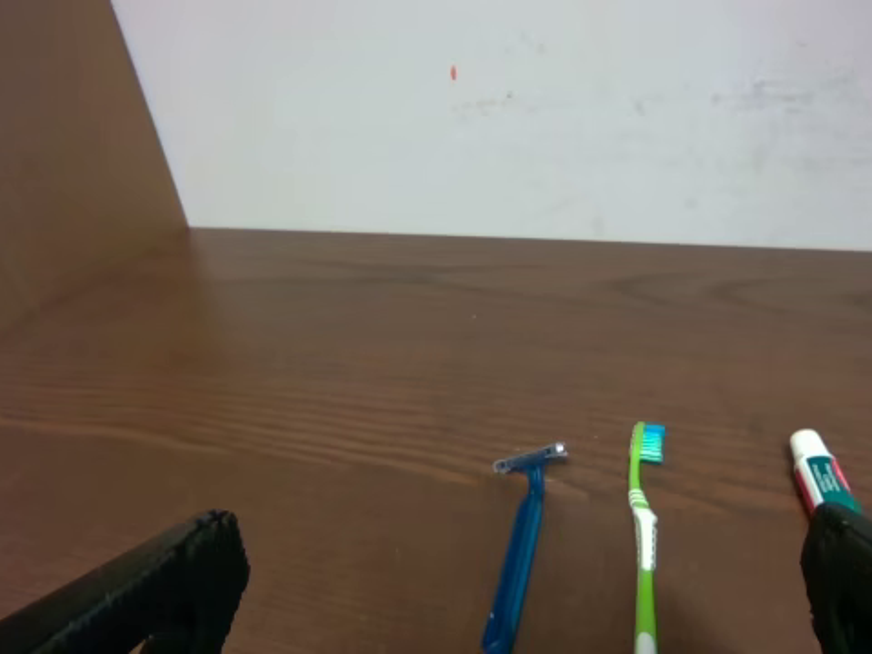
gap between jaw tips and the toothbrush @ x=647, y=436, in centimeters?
26.6 cm
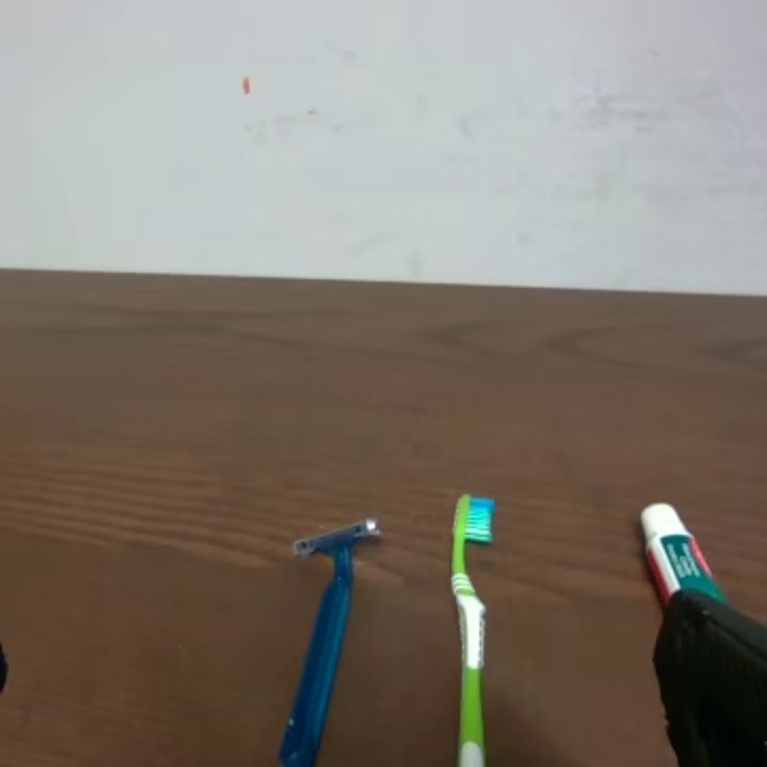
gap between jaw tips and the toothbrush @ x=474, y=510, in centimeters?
26.8 cm
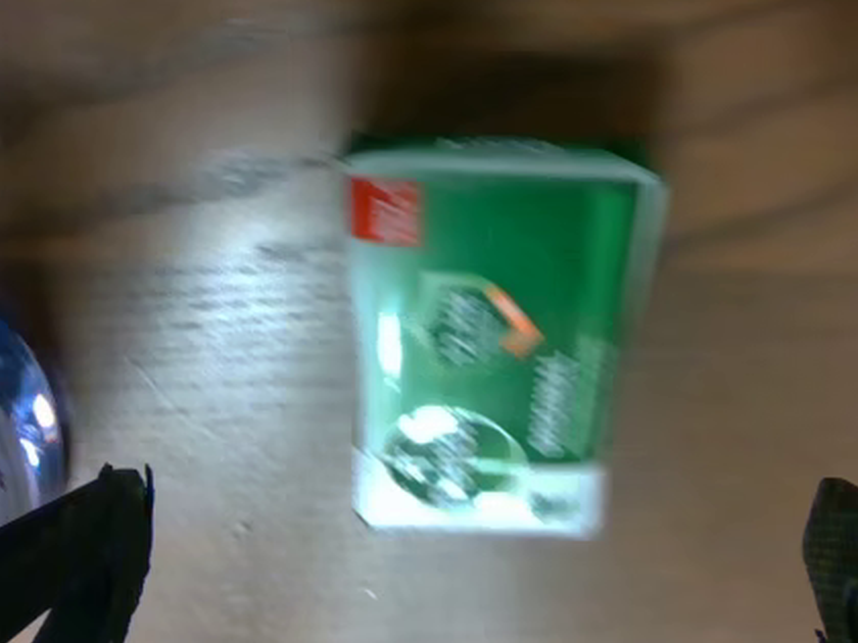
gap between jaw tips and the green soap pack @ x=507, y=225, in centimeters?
4.9 cm
